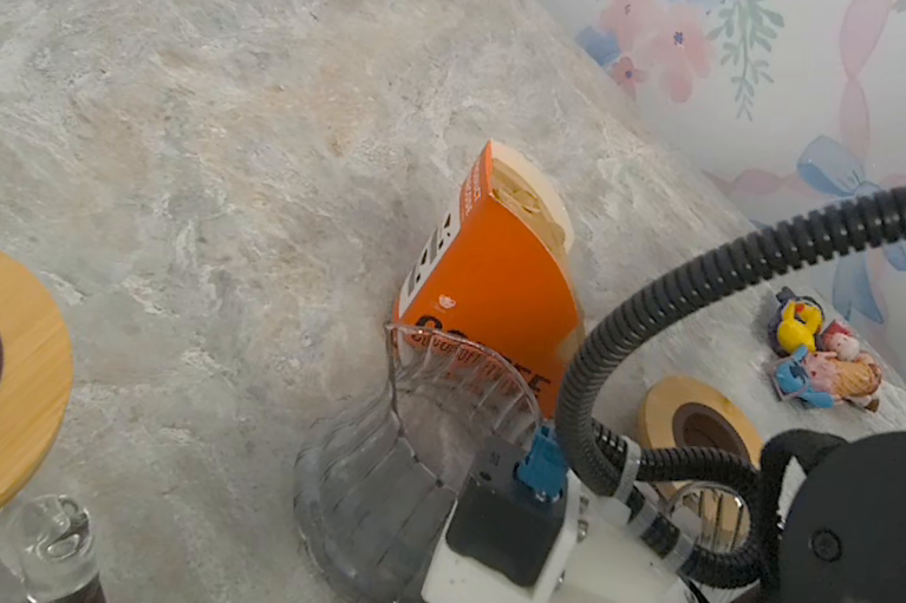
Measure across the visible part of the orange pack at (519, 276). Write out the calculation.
Physical size ≈ 9.0 cm
Edges: (437, 229), (579, 311)
Apparent size = √((579 − 437)² + (311 − 229)²) = 164 px
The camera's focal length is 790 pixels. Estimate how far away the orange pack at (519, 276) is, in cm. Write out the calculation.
Distance = focal length × physical size / apparent size = 790 × 9.0 / 164 = 43.4 cm
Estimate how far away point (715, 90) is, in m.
0.84
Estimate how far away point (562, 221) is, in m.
0.49
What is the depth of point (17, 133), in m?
0.46
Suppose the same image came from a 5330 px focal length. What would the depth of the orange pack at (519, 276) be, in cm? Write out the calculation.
Distance = focal length × physical size / apparent size = 5330 × 9.0 / 164 = 292.5 cm
